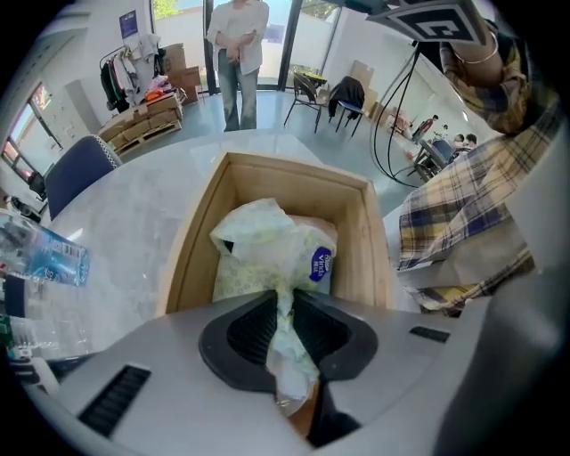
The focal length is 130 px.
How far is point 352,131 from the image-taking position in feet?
6.409

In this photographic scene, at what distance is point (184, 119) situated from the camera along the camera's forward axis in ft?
4.814

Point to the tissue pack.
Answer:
(268,241)

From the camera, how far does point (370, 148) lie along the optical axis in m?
1.845

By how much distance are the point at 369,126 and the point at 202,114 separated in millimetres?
3290

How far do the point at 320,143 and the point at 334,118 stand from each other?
118.5cm

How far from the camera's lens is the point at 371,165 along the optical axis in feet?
5.366

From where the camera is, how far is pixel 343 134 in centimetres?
182.9

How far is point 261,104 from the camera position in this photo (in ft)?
6.092

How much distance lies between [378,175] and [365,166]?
23.2 centimetres

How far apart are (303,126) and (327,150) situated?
1.915 feet

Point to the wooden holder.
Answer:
[191, 259]

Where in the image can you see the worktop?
(126, 223)

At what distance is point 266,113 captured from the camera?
1725 millimetres

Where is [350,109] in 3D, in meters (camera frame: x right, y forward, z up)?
(0.924, 1.399, 1.631)

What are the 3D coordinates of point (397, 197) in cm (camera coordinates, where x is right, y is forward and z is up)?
(154.3, 148.4, 39.3)

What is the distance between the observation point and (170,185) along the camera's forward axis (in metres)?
0.164
